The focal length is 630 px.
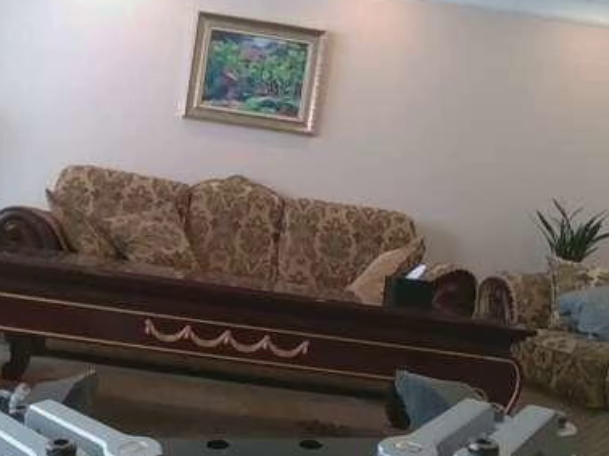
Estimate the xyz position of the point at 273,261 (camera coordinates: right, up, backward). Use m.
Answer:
(-0.181, -0.188, -3.515)

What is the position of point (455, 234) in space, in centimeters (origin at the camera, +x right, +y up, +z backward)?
(90.2, -4.1, -400.4)

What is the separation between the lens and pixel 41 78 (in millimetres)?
3623

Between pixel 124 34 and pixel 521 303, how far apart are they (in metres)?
2.65

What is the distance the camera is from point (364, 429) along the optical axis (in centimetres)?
238.7

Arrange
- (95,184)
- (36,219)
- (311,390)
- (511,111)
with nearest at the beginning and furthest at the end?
(36,219) → (311,390) → (95,184) → (511,111)

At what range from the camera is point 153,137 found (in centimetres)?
373.2

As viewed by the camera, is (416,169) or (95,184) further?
(416,169)

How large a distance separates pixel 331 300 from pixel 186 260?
161.0 centimetres

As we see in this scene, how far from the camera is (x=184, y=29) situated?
12.372ft

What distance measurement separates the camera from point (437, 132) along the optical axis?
157.78 inches

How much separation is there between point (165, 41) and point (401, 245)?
1847mm

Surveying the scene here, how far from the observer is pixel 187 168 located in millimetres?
3763

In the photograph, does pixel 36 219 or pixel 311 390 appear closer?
pixel 36 219

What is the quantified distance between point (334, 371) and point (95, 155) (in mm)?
2471

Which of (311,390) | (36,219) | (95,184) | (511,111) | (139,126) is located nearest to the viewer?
(36,219)

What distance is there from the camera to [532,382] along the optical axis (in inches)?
97.06

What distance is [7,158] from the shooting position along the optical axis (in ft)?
11.76

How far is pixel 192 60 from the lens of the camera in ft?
12.36

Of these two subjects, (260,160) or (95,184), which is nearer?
(95,184)

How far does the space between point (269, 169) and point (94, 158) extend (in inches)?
41.73

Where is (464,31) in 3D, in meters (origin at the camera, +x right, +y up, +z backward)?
(0.969, 1.209, -4.058)

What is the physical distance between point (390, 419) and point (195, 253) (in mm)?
1417
